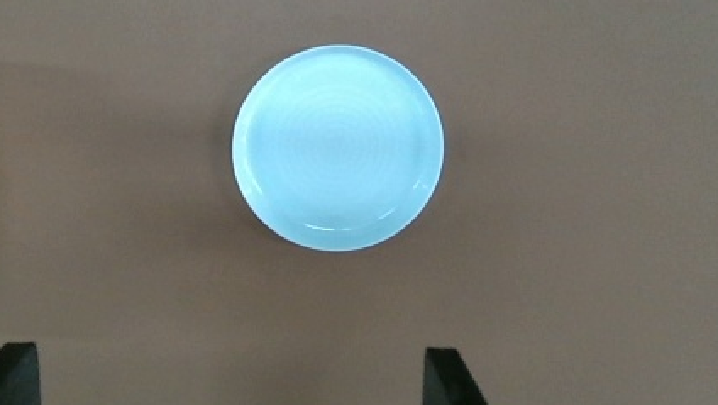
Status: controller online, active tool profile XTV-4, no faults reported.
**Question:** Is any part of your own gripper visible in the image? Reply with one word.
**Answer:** Yes

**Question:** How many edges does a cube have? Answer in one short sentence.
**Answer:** A cube has twelve edges.

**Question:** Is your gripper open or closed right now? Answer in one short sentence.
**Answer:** My gripper is open.

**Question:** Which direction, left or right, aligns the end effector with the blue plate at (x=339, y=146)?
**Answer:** right

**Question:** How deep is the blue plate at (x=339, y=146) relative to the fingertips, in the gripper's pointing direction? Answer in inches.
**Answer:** about 16.7 inches

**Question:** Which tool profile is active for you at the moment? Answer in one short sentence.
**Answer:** The active tool profile is XTV-4.

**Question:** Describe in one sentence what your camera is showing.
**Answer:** A round, pale blue plate sits on a plain brown surface, with two dark gripper fingers at the bottom edge of the view.

